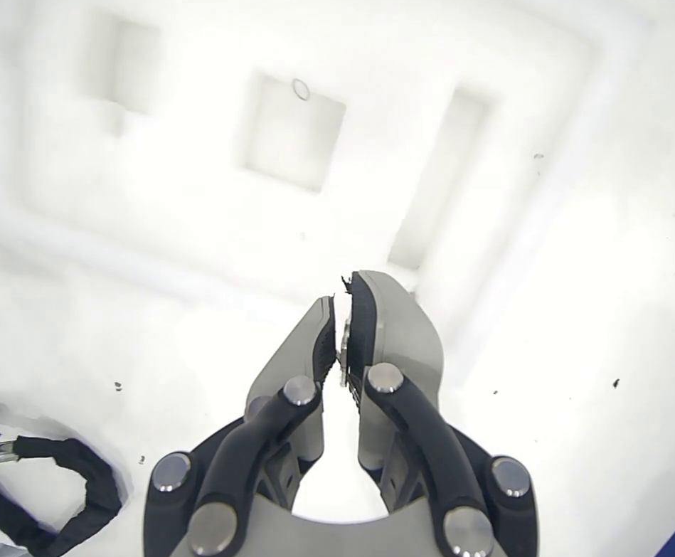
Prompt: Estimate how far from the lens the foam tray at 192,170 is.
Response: 189 millimeters

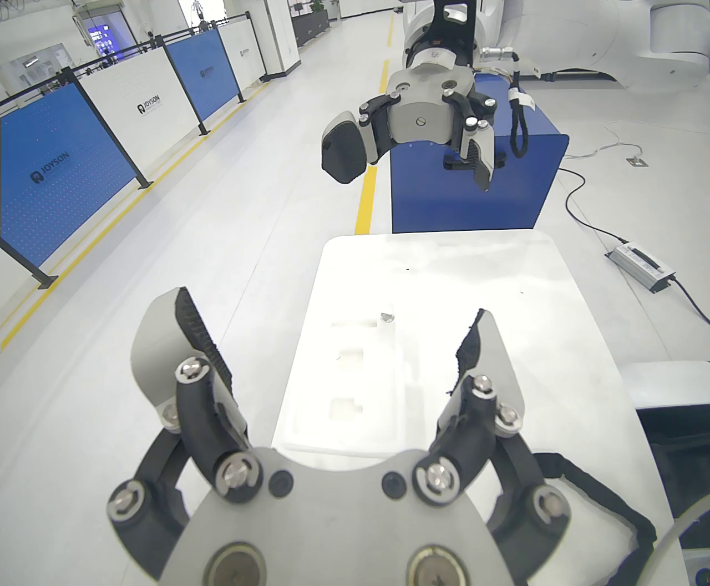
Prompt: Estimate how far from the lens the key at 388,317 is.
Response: 544 millimeters

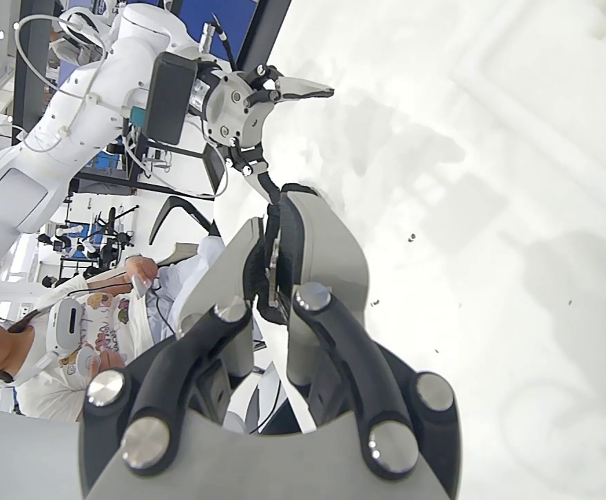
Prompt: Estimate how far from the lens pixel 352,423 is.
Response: 66 millimeters

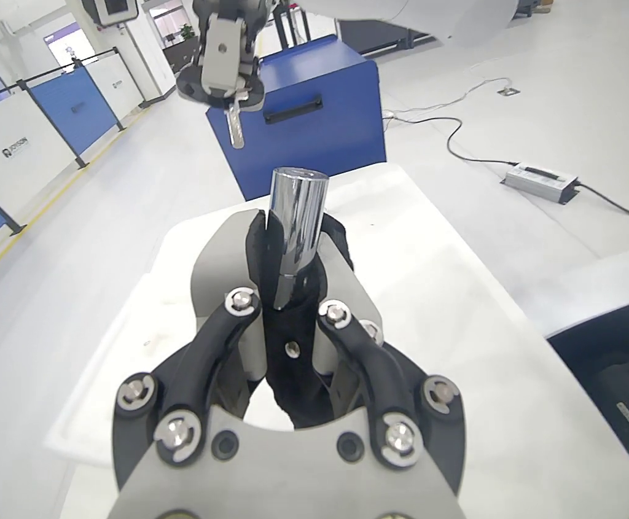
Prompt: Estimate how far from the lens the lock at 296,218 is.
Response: 101 millimeters

